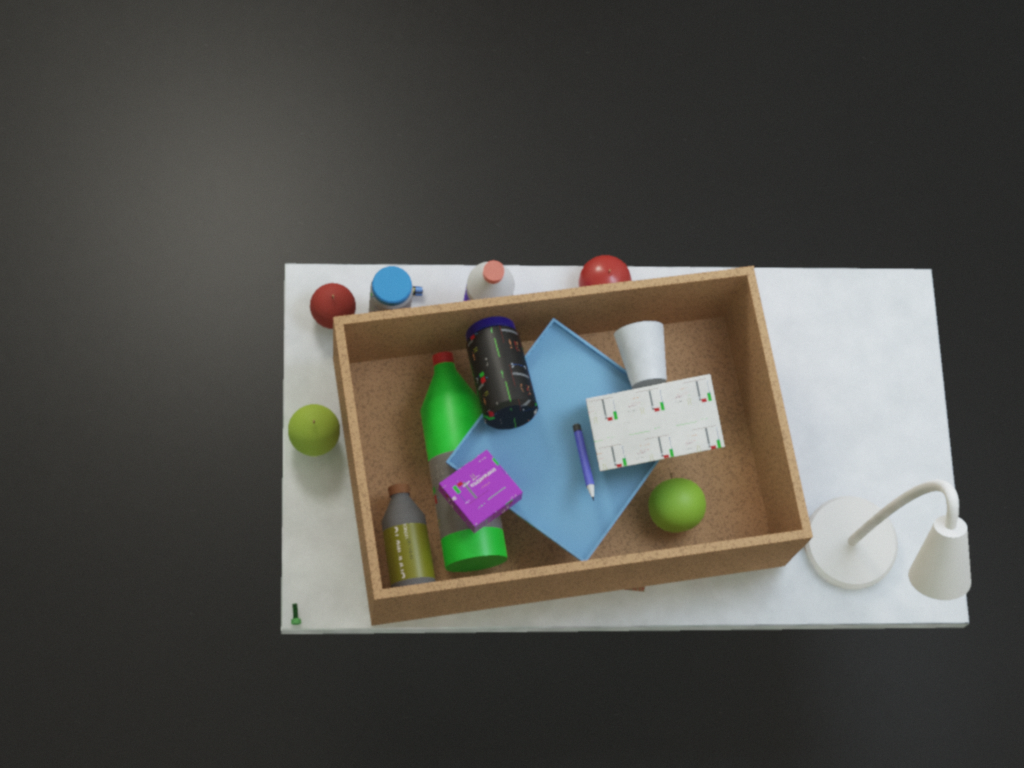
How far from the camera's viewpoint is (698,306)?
2.809m

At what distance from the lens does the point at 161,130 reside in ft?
11.841

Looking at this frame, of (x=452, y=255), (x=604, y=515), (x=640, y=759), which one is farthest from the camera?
(x=452, y=255)

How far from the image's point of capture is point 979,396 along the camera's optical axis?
3589mm

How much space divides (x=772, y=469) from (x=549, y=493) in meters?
0.322

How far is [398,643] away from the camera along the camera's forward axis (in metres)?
3.336

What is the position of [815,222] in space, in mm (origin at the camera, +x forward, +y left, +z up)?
(3674, -582, 310)

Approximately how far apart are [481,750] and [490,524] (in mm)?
773

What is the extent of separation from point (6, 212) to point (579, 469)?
140.2 centimetres

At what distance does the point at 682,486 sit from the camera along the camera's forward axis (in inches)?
106.25

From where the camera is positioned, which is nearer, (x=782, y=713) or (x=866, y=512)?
(x=866, y=512)

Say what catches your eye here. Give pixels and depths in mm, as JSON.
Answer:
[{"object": "box", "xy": [655, 422], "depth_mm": 2613}, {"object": "bottle", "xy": [406, 540], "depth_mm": 2652}]

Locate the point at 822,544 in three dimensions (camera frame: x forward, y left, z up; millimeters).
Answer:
(2756, -447, -231)

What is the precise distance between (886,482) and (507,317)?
61.3 centimetres

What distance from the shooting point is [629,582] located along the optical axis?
8.808ft

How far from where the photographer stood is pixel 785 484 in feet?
8.717

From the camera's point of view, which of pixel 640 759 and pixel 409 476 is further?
pixel 640 759

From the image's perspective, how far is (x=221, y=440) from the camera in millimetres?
3425
